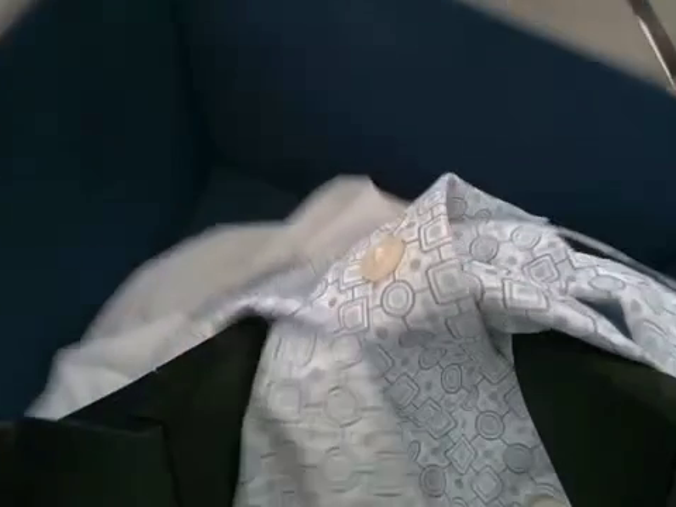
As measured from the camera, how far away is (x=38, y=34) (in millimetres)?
147

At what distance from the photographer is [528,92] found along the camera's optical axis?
17.1 centimetres

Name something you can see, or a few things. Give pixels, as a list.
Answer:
- pale blue-white patterned cloth (464, 338)

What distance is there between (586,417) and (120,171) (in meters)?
0.197

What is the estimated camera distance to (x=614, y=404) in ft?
0.229

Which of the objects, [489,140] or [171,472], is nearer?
[171,472]

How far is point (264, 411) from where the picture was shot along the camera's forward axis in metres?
0.094

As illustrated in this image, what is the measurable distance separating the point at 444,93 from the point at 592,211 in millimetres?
86

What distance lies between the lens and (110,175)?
7.76 inches

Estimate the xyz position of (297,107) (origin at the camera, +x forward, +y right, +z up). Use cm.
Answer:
(21.5, -1.9, 6.8)

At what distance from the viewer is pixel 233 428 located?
0.271ft

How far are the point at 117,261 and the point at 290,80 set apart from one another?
0.387 ft

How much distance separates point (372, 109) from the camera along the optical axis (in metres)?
0.201

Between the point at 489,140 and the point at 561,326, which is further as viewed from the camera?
the point at 489,140

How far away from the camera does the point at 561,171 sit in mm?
190

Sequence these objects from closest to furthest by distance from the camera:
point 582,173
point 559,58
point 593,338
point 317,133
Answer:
point 593,338 → point 559,58 → point 582,173 → point 317,133

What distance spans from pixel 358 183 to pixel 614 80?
120 millimetres

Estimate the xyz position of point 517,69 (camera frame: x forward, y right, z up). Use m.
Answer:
(0.166, 0.066, 0.068)
